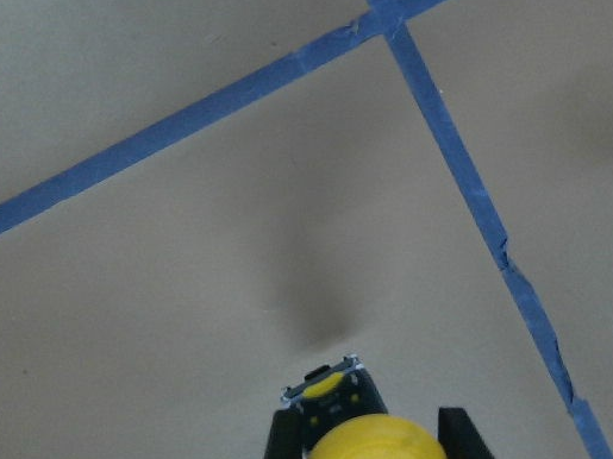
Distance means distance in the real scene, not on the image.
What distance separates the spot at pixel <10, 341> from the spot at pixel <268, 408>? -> 0.109 meters
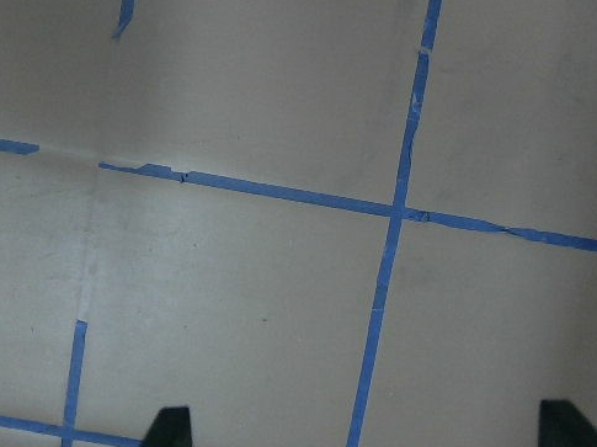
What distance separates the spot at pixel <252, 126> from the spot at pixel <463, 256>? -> 0.204 meters
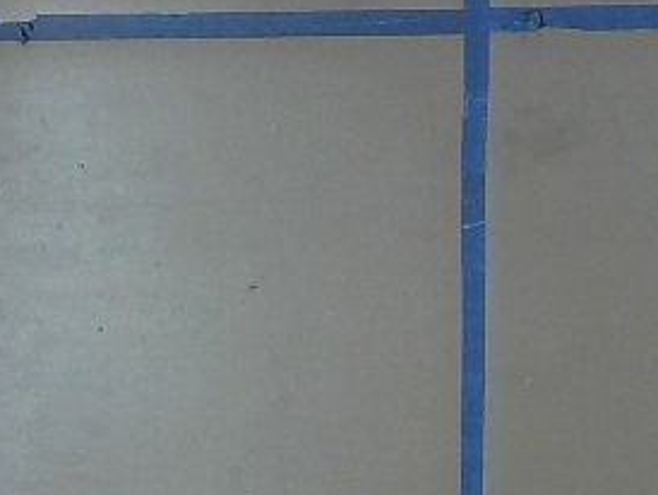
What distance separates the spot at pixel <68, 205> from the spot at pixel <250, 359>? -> 0.099 meters
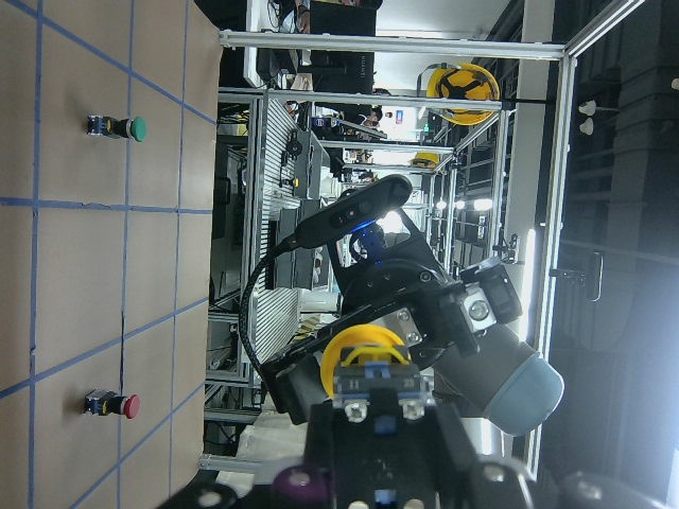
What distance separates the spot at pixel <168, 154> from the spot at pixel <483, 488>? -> 1.055 meters
